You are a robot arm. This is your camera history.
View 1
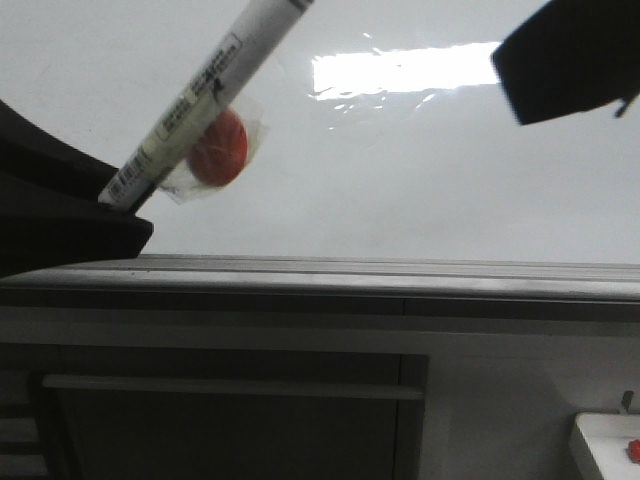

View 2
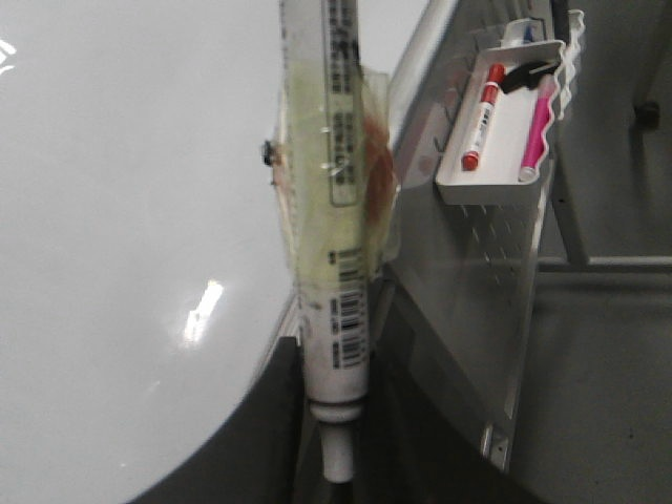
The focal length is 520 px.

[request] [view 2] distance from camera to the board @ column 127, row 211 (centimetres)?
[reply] 22.2
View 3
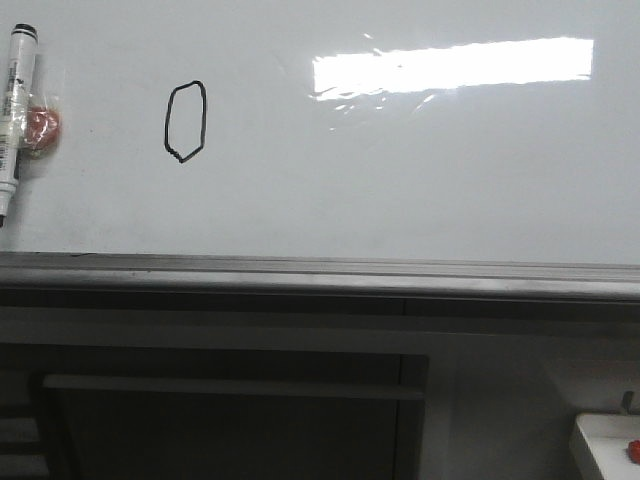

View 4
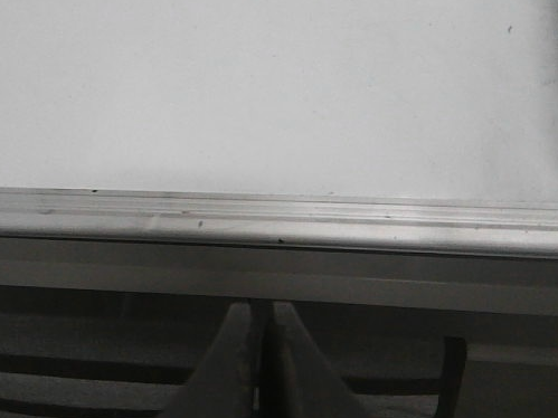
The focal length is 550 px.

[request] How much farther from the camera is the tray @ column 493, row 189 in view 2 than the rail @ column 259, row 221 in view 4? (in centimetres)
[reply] 20.3
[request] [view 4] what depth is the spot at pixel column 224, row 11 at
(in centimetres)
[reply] 23.3
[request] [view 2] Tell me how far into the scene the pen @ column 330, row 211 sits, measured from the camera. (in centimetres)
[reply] 9.7
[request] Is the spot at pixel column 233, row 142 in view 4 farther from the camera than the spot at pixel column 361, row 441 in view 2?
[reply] yep
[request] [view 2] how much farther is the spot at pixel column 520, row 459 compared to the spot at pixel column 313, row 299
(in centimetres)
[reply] 78.7
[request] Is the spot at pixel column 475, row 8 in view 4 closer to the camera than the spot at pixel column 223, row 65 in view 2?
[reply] yep
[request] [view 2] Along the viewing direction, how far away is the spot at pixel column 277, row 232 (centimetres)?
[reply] 24.5
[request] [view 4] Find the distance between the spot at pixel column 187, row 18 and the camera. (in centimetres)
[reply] 23.5
